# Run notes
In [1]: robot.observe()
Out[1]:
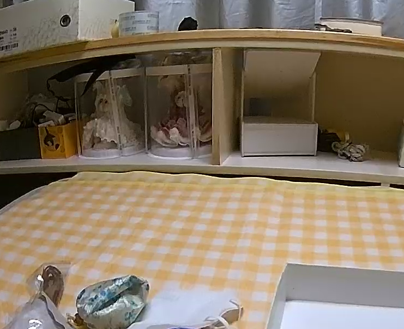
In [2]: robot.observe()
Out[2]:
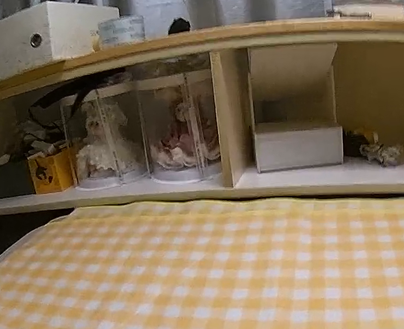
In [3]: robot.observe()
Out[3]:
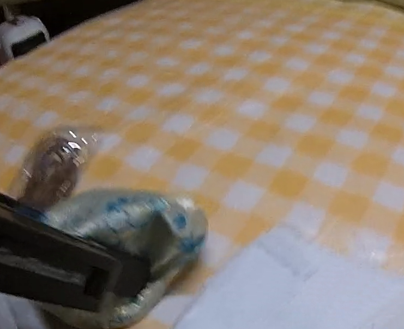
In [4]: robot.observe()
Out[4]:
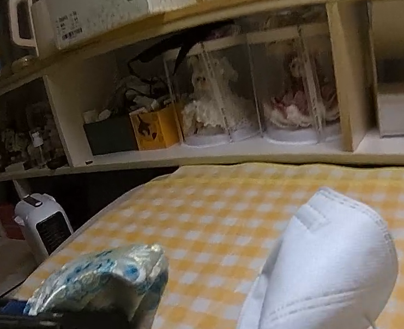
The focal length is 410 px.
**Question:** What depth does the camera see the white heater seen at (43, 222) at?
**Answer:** 892 millimetres.

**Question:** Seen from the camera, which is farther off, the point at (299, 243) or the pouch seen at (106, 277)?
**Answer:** The pouch seen at (106, 277).

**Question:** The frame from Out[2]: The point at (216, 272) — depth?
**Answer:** 536 millimetres.

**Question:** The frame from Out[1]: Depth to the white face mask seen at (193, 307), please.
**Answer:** 455 millimetres.

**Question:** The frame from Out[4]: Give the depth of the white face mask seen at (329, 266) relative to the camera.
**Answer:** 112 millimetres.

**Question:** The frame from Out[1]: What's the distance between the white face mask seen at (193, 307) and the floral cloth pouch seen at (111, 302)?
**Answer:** 97 millimetres.

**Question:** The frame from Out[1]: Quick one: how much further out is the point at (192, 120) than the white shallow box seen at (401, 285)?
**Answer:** 492 millimetres.

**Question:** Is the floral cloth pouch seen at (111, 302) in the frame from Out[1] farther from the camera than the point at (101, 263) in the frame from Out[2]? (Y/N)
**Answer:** N.

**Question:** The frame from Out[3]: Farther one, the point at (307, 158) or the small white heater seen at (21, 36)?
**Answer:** The small white heater seen at (21, 36).

